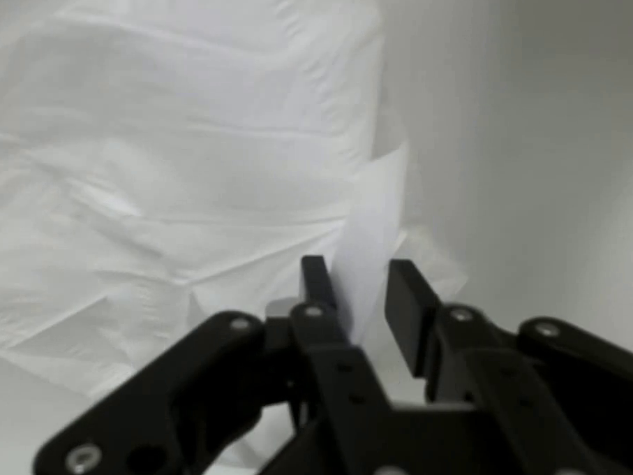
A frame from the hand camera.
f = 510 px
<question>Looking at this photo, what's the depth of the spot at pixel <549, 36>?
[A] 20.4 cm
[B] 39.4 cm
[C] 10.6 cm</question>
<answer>[A]</answer>
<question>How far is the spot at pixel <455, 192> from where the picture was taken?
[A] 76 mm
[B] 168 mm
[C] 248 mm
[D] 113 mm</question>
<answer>[C]</answer>
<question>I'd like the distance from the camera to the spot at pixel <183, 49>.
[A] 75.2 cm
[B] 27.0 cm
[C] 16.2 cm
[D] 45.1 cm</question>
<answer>[C]</answer>
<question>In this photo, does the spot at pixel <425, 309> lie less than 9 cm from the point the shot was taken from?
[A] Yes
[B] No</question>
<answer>[B]</answer>
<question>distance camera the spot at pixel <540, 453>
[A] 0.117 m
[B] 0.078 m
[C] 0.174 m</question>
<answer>[B]</answer>
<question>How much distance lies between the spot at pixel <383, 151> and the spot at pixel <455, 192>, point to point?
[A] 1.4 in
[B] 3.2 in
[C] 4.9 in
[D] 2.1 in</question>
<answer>[D]</answer>
